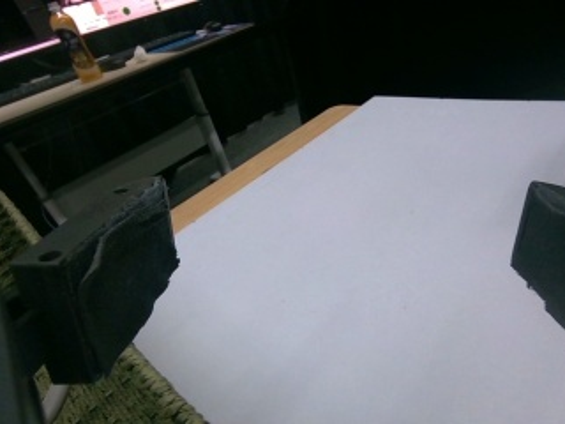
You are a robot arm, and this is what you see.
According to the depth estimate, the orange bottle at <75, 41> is 45.3 inches from the camera.
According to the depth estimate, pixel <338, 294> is 12.2 inches from the camera.
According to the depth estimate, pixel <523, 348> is 8.9 inches from the camera.
